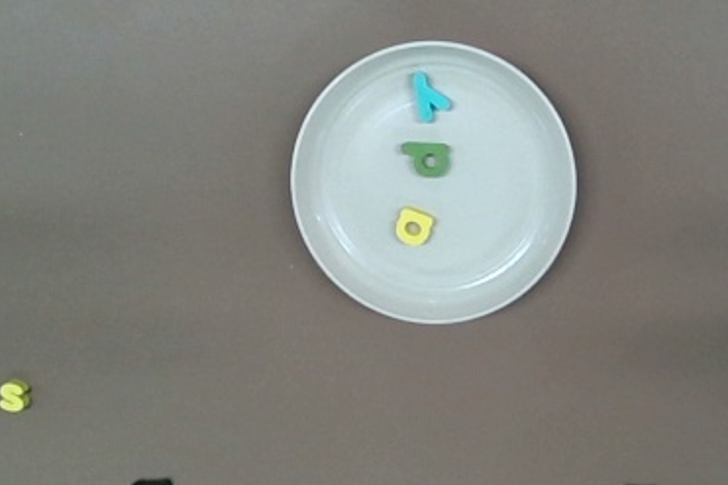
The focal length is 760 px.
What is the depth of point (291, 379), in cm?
59.5
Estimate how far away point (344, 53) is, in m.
0.54
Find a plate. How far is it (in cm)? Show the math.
Location: (432, 232)
Edges: (291, 182), (575, 182)
Size in pixels = 575 − 291 = 284 px
True size ≈ 19.8 cm
Distance from the camera = focal length × true size ÷ size in pixels = 760 × 19.8 ÷ 284 = 53.0 cm
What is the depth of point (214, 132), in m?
0.55
